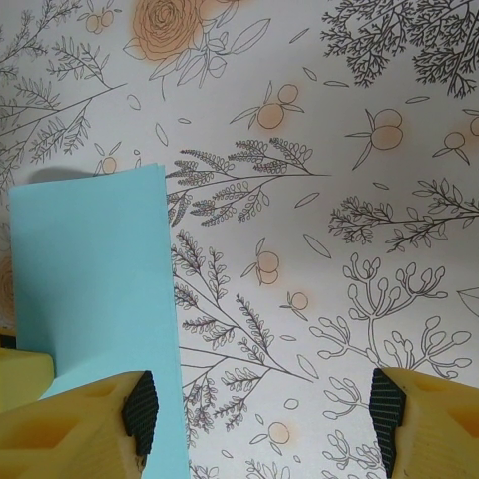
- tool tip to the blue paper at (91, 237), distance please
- 144 millimeters, roughly.
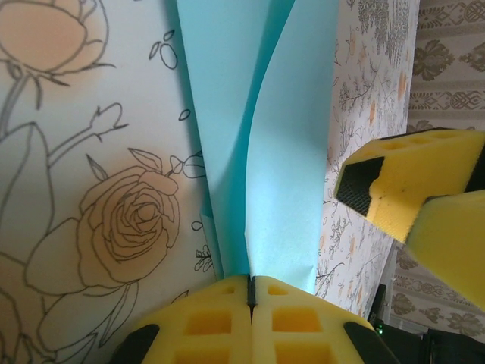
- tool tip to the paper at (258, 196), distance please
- 30 millimeters, roughly.
